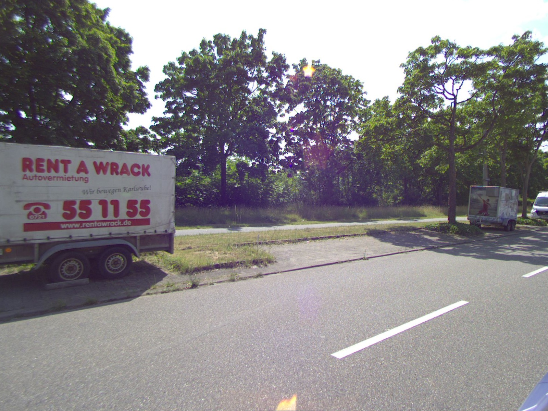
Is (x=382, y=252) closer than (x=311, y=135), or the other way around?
(x=382, y=252)

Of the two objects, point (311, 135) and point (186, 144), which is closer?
point (186, 144)

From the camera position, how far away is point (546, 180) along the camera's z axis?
2387 inches

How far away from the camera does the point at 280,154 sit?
80.9ft

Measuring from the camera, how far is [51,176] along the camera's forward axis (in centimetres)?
587

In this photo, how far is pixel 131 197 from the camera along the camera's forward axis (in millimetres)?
6644

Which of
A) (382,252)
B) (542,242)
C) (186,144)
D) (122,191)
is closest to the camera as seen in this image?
(122,191)

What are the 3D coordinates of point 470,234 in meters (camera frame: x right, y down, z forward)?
(9.06, 1.30, 15.36)

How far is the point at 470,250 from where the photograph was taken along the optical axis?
10794 millimetres

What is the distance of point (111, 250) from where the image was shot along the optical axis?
247 inches

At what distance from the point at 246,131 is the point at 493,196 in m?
14.4

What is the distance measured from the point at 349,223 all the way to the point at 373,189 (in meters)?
21.3

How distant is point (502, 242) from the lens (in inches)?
523

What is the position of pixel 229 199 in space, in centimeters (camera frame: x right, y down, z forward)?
(-376, -51, 2954)

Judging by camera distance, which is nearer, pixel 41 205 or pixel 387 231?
pixel 41 205

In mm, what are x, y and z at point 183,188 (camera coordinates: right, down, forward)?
(-7038, -1291, 26883)

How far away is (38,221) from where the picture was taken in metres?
5.78

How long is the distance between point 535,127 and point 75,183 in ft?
93.5

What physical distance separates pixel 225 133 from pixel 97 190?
15.3m

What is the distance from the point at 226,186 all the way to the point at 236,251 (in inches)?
784

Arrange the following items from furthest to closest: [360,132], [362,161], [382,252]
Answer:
[362,161] → [360,132] → [382,252]

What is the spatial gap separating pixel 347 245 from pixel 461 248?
403cm

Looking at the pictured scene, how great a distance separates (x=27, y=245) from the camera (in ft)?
18.8
